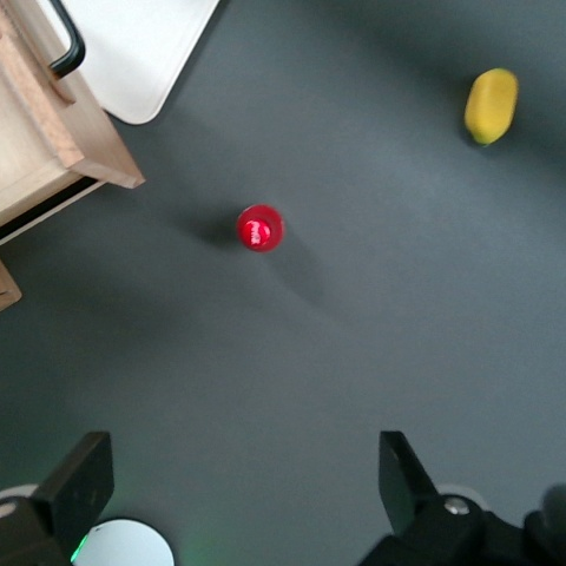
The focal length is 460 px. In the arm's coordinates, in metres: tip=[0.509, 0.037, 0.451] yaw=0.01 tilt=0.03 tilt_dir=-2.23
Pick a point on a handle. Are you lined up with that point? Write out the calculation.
Handle: at (73, 56)
Going straight down, the gripper lands at: (271, 269)
Error right in the image ≈ -0.125 m
Error up in the image ≈ 0.186 m
Image right, in the arm's axes = (cos(yaw), sin(yaw)) = (cos(0.01), sin(0.01)) = (1.000, 0.010)
Image up, in the arm's axes = (-sin(yaw), cos(yaw)) = (-0.010, 1.000)
Move = error right × image right + error up × image up = -0.125 × (1.000, 0.010) + 0.186 × (-0.010, 1.000) = (-0.127, 0.185) m
Target = tip + move = (0.509, 0.037) + (-0.127, 0.185) = (0.382, 0.222) m
Distance to move = √((-0.127)² + 0.185²) = 0.224 m
Lined up (within 0.02 m)? 0.224 ≥ 0.02, so no
